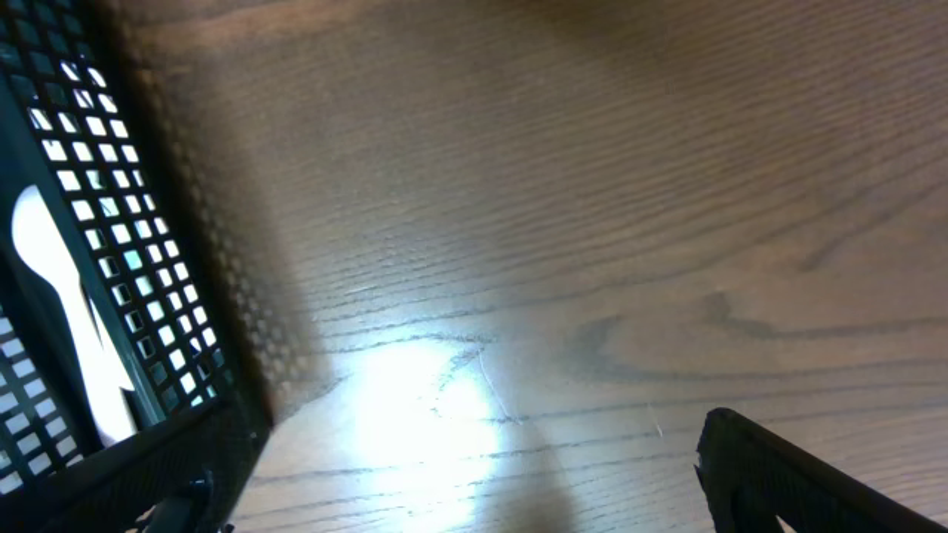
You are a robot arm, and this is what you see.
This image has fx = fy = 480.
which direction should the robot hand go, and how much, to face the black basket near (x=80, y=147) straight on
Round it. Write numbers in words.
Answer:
Sixteen centimetres to the left and three centimetres up
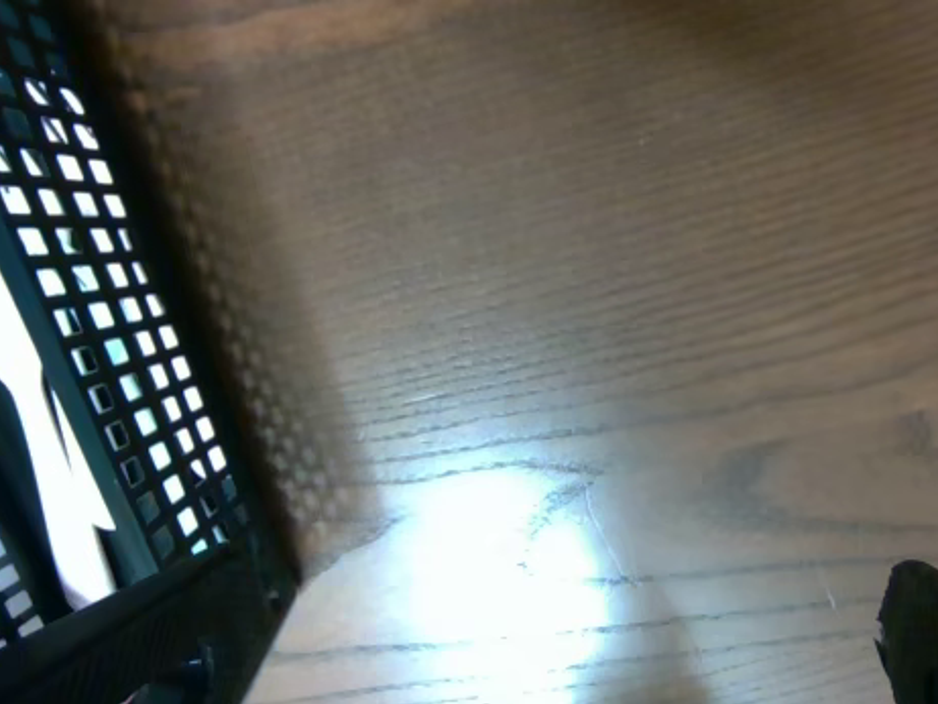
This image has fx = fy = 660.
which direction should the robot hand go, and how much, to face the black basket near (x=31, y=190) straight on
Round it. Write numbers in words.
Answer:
Sixteen centimetres to the left and four centimetres up
